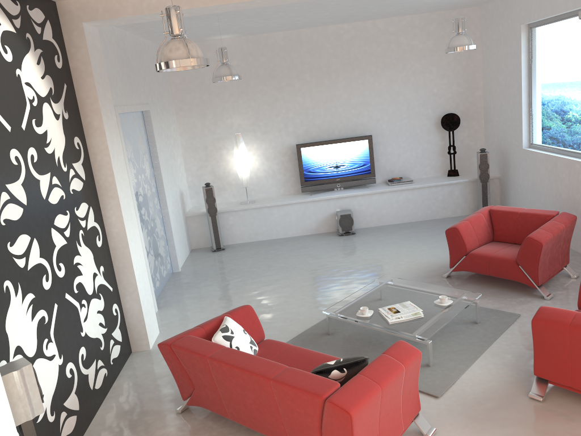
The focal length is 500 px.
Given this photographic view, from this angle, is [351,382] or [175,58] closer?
[351,382]

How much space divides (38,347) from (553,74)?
272 inches

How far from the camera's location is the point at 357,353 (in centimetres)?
474

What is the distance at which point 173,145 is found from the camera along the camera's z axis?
8507 millimetres

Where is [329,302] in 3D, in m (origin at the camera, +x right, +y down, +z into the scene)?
(0.46, 1.00, 5.99)

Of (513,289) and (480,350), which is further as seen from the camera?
(513,289)

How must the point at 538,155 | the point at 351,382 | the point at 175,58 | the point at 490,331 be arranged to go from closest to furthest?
the point at 351,382 < the point at 175,58 < the point at 490,331 < the point at 538,155

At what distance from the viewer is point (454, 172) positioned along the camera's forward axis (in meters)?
9.06

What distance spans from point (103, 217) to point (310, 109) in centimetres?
496

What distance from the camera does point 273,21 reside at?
7.41 metres

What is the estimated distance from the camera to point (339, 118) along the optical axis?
9.06 meters

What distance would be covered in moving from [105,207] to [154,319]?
1.42 metres

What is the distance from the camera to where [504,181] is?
8542 millimetres

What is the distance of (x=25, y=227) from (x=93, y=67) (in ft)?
6.13

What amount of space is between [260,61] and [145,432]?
21.6 ft

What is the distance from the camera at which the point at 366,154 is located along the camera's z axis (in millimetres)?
8975

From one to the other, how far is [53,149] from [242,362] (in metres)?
2.36

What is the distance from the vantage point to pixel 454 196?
8816 mm

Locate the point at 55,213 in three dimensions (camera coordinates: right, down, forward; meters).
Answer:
(-1.88, -0.04, 4.03)

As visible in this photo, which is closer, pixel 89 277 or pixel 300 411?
pixel 300 411

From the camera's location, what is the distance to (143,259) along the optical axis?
549 centimetres

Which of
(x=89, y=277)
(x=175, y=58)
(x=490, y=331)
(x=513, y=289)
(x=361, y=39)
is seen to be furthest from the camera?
(x=361, y=39)

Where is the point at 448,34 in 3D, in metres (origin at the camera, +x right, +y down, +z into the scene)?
(2.75, -3.19, 8.75)
